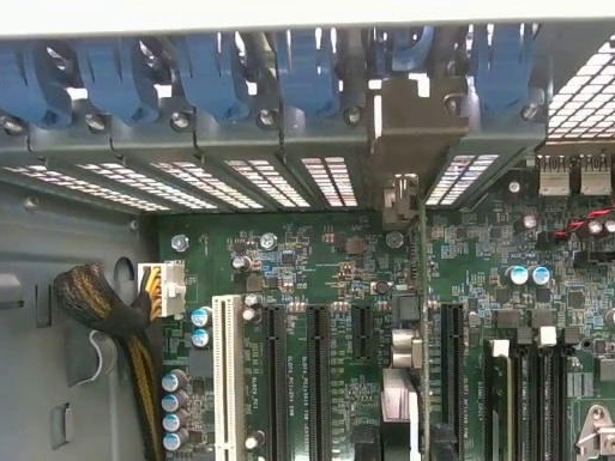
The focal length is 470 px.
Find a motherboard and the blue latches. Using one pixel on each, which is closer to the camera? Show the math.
Motherboard: pixel (337, 261), depth: about 21.6 cm
Blue latches: pixel (308, 71), depth: about 9.5 cm
Comparison: 9.5 < 21.6
Closer to the camera: blue latches
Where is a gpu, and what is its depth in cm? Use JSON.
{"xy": [398, 455], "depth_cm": 13.7}
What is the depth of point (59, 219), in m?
0.161
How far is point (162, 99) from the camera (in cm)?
10.6
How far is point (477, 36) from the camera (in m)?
0.095
